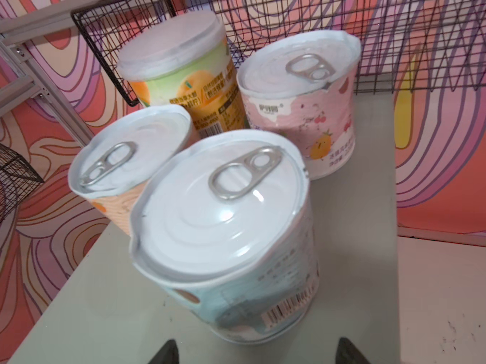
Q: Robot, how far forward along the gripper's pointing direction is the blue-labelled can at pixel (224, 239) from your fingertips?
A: 0.8 cm
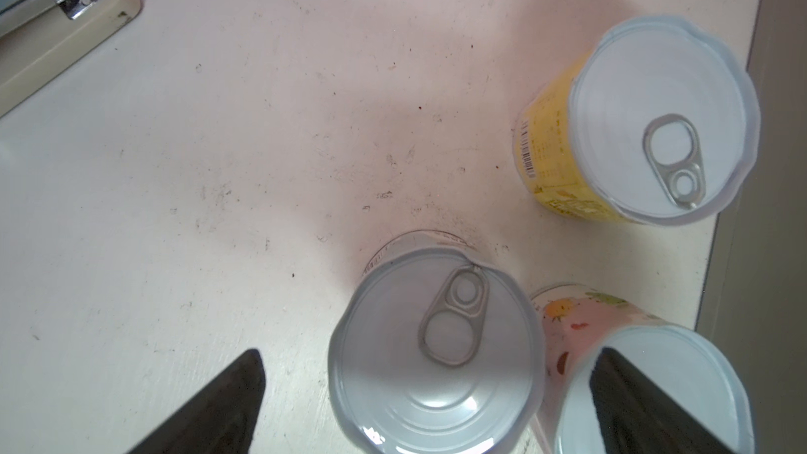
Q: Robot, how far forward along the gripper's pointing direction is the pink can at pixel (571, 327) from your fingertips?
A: 3.5 cm
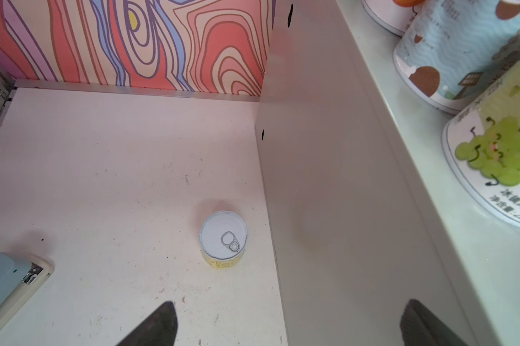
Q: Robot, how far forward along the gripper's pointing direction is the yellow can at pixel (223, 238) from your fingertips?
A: 23.3 cm
